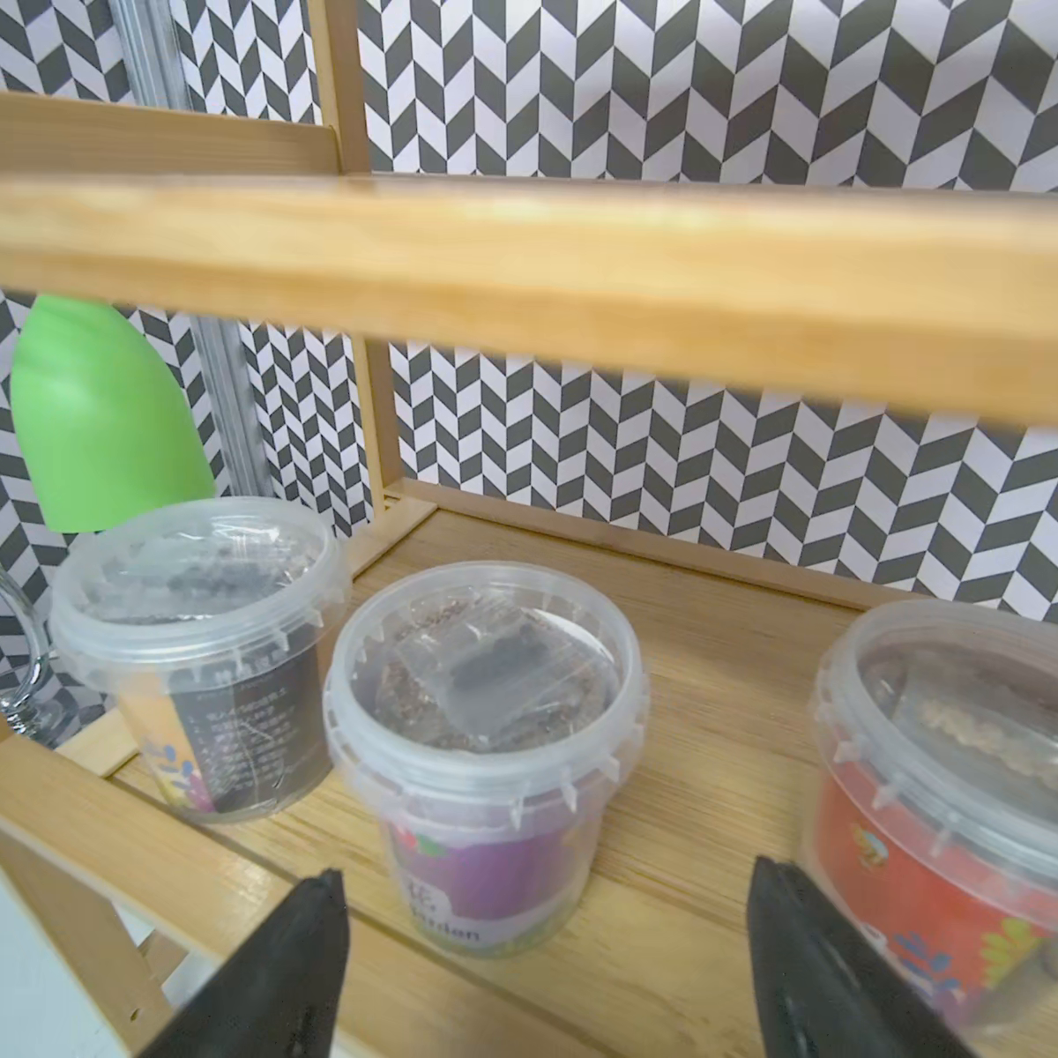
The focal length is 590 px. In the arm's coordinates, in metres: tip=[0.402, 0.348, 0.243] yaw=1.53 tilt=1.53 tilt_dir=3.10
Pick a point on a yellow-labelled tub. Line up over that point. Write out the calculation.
Yellow-labelled tub: at (207, 661)
Where the gripper would land: (517, 892)
Gap right in the image ≈ -0.071 m
Gap up in the image ≈ 0.046 m
Image right, in the arm's axes = (cos(yaw), sin(yaw)) = (cos(1.53), sin(1.53)) = (0.041, 0.999)
Image up, in the arm's axes = (-sin(yaw), cos(yaw)) = (-0.999, 0.041)
Move = gap right × image right + gap up × image up = -0.071 × (0.041, 0.999) + 0.046 × (-0.999, 0.041) = (-0.049, -0.069) m
Target = tip + move = (0.402, 0.348) + (-0.049, -0.069) = (0.353, 0.279) m
Length of the move = √((-0.049)² + (-0.069)²) = 0.085 m
Lined up before the move (within 0.02 m)? 0.085 ≥ 0.02, so no
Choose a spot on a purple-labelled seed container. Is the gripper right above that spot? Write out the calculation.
Purple-labelled seed container: at (480, 733)
Where the gripper would land: (517, 892)
Gap right in the image ≈ -0.008 m
Gap up in the image ≈ 0.029 m
Image right, in the arm's axes = (cos(yaw), sin(yaw)) = (cos(1.53), sin(1.53)) = (0.041, 0.999)
Image up, in the arm's axes = (-sin(yaw), cos(yaw)) = (-0.999, 0.041)
Move = gap right × image right + gap up × image up = -0.008 × (0.041, 0.999) + 0.029 × (-0.999, 0.041) = (-0.029, -0.007) m
Target = tip + move = (0.402, 0.348) + (-0.029, -0.007) = (0.373, 0.341) m
Length of the move = √((-0.029)² + (-0.007)²) = 0.030 m
Lined up (within 0.02 m)? 0.030 ≥ 0.02, so no
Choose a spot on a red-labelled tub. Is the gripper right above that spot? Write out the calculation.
Red-labelled tub: at (1023, 786)
Where the gripper would land: (517, 892)
Gap right in the image ≈ 0.091 m
Gap up in the image ≈ 0.018 m
Image right, in the arm's axes = (cos(yaw), sin(yaw)) = (cos(1.53), sin(1.53)) = (0.041, 0.999)
Image up, in the arm's axes = (-sin(yaw), cos(yaw)) = (-0.999, 0.041)
Move = gap right × image right + gap up × image up = 0.091 × (0.041, 0.999) + 0.018 × (-0.999, 0.041) = (-0.014, 0.092) m
Target = tip + move = (0.402, 0.348) + (-0.014, 0.092) = (0.388, 0.440) m
Length of the move = √((-0.014)² + 0.092²) = 0.093 m
Lined up (within 0.02 m)? 0.093 ≥ 0.02, so no
